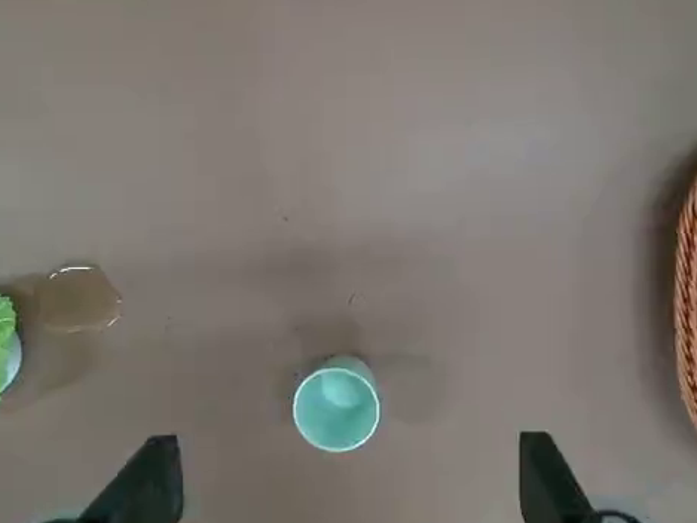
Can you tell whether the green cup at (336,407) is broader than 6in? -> No.
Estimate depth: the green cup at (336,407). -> Estimated at 562mm.
